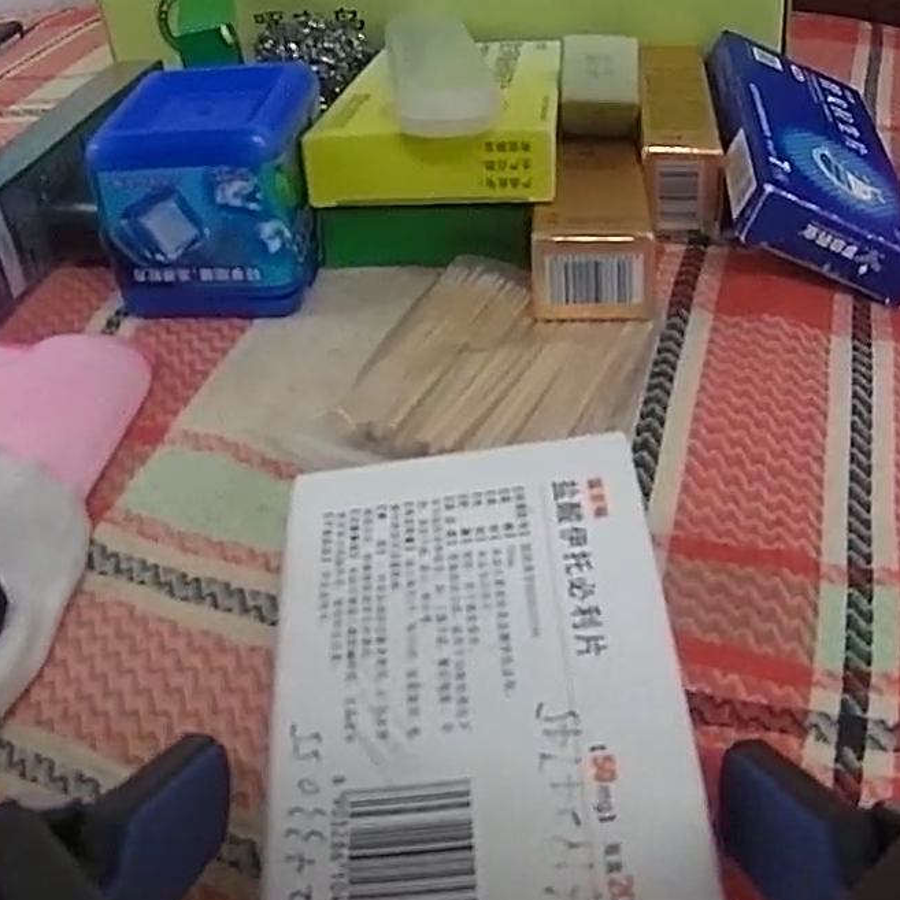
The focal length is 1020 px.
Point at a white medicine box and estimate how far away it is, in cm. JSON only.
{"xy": [482, 659], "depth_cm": 16.4}
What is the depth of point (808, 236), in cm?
25.9
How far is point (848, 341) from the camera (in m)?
0.258
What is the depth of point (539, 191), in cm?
25.8
